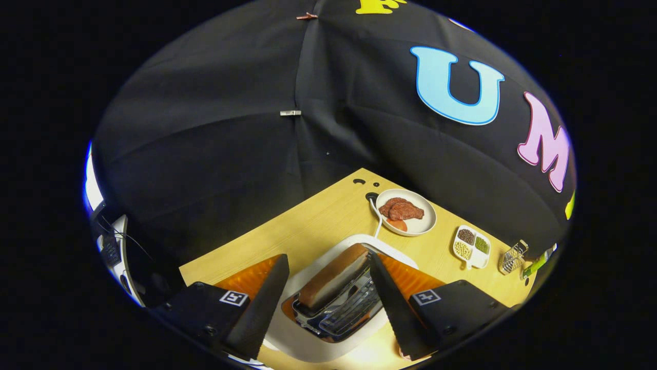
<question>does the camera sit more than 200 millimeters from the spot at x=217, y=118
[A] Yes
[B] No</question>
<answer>A</answer>
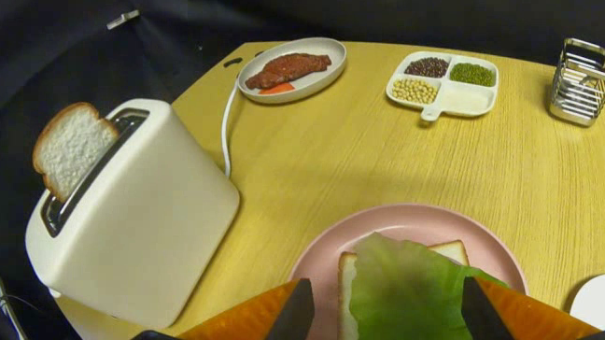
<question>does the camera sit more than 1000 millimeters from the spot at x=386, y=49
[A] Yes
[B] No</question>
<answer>B</answer>
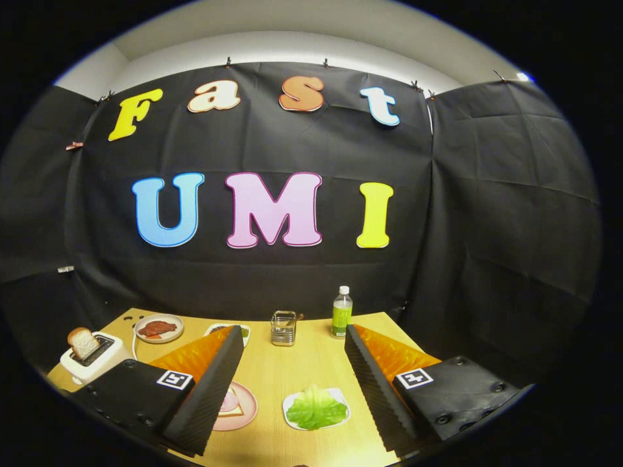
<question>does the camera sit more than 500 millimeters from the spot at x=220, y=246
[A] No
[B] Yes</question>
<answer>B</answer>
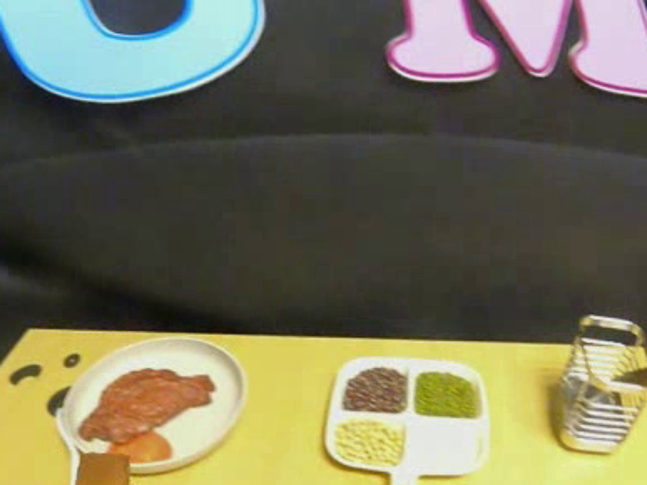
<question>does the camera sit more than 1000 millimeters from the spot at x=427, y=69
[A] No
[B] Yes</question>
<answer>A</answer>
